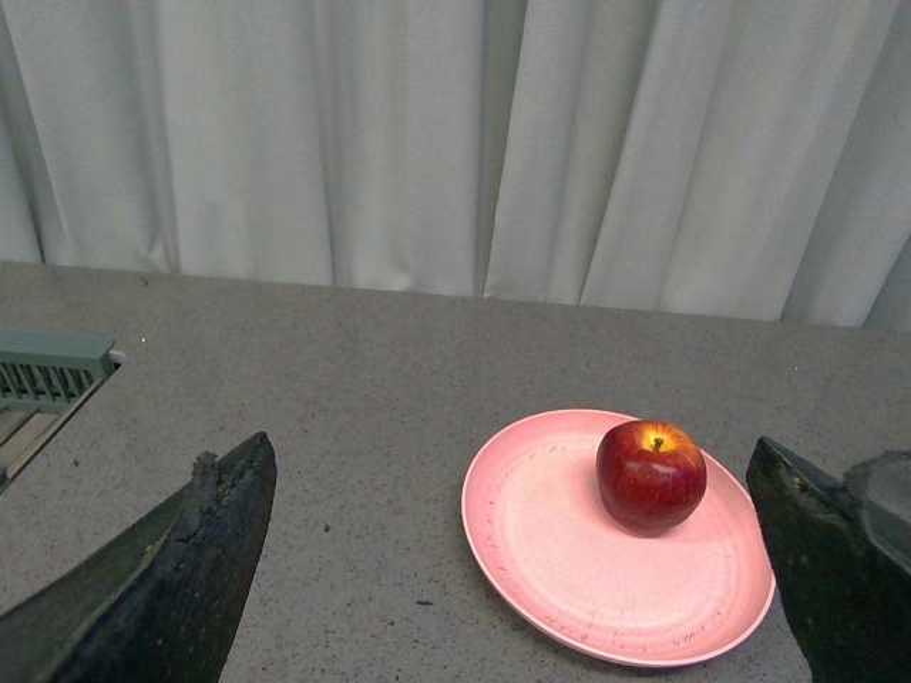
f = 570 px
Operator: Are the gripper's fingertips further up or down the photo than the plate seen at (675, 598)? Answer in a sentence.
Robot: In the photo, the gripper's fingertips appear further up.
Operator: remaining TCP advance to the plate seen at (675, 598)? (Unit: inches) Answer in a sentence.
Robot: In the pointing direction, the distance still to close between the jaws and the plate seen at (675, 598) is 6.7in.
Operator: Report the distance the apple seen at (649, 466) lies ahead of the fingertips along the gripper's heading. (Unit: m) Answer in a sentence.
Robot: For the fingertips to be even with the apple seen at (649, 466), the arm must advance 0.225m.
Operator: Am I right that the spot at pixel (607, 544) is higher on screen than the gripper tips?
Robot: Nope.
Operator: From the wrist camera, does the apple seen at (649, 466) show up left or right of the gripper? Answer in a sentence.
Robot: Relative to the gripper, the apple seen at (649, 466) is on the right.
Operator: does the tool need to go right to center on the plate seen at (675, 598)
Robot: Yep
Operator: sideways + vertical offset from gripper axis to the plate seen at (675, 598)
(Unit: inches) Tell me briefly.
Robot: Go 5.6in to the right and 10.8in down.
